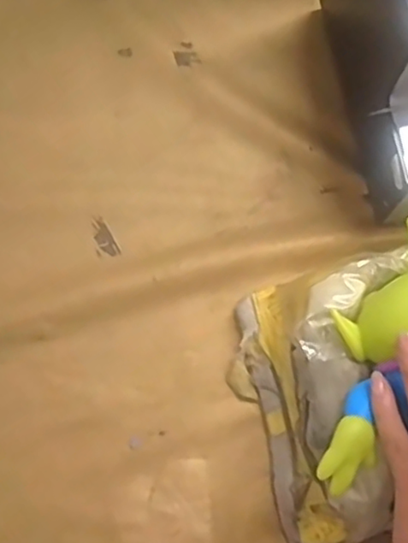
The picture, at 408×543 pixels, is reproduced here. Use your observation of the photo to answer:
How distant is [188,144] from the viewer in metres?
0.438

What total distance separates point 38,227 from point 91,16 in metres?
0.171

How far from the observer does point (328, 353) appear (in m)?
0.345

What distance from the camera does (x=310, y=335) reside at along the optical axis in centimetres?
35.1

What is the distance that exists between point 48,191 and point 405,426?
0.275m

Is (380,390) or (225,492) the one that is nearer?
(380,390)

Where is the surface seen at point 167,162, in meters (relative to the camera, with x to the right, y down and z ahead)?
(-0.026, -0.078, 0.436)

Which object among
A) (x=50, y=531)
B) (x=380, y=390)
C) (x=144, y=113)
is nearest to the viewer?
(x=380, y=390)

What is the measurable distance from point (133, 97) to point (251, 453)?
0.845 feet

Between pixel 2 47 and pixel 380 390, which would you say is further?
pixel 2 47

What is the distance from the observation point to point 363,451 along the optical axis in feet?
1.042

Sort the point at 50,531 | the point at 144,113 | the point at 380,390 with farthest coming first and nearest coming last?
the point at 144,113
the point at 50,531
the point at 380,390

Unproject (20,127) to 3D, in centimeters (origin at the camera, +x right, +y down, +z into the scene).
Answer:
(-13.0, -10.3, 44.4)

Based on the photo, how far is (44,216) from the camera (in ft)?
1.410

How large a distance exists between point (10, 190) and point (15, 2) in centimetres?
15.8

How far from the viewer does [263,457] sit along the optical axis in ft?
1.277

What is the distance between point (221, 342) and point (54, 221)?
0.464 feet

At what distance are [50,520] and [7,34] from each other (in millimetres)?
339

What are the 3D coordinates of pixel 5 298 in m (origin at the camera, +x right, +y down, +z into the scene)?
(-0.128, 0.017, 0.414)

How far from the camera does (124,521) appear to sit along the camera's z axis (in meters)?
0.383

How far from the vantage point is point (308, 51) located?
44.9cm

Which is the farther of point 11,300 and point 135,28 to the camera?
point 135,28

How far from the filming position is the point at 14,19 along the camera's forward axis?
0.470 metres
